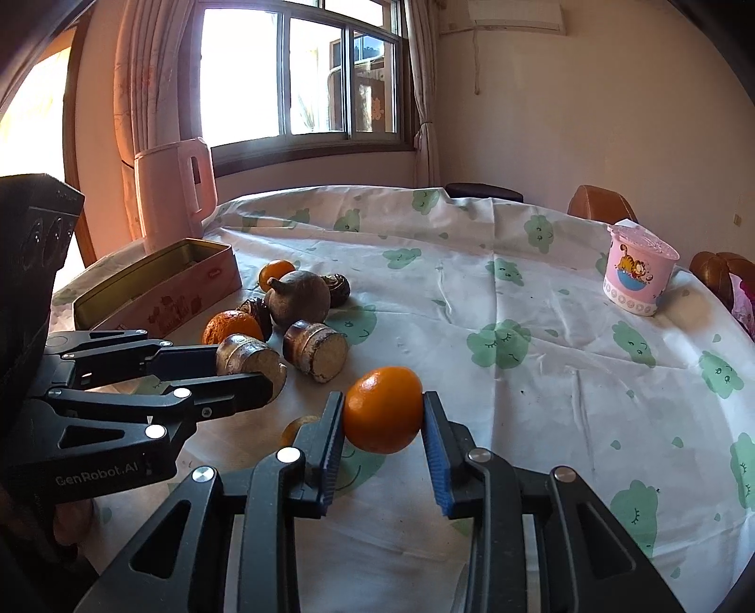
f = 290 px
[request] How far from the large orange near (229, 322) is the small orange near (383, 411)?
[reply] Estimated: 12.1cm.
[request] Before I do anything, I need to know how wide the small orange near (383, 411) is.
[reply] Roughly 3.0cm.
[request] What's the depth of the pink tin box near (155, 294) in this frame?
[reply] The pink tin box near (155, 294) sits about 20.5cm away.
